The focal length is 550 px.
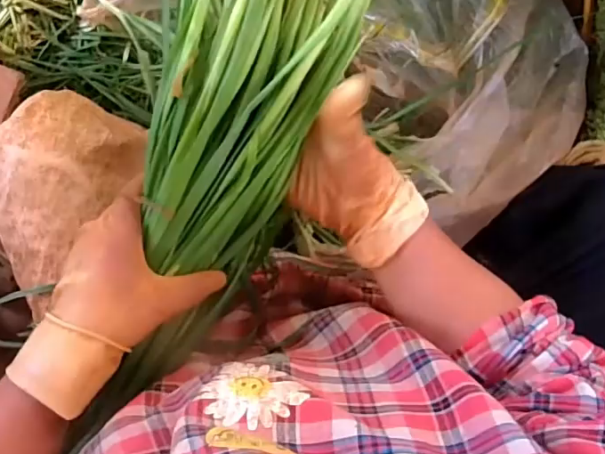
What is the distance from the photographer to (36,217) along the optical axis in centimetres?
39.2

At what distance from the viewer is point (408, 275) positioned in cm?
35.2

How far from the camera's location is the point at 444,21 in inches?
26.03

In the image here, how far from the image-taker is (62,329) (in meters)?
0.293

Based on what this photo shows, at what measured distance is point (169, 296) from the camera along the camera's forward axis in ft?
1.060

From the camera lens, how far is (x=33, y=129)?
395 millimetres

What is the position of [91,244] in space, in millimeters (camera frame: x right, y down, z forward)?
(-129, 14, 321)

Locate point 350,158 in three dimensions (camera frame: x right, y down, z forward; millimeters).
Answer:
(29, -40, 324)

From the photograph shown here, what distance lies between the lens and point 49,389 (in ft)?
0.917

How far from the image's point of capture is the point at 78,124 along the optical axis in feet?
1.366

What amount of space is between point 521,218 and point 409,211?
0.816ft

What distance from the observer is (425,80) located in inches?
24.69

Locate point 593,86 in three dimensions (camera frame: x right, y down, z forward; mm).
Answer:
(460, -189, 743)
